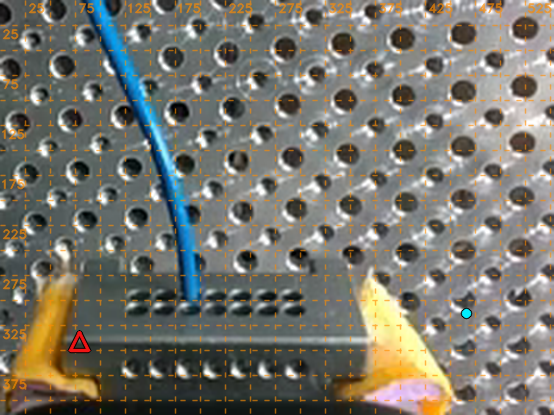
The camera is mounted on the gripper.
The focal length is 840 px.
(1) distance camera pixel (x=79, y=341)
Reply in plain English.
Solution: Approximately 11.5 cm.
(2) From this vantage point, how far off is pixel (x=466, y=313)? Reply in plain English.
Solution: Maybe 32.6 cm.
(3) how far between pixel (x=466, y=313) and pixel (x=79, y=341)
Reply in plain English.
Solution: Around 23.4 cm.
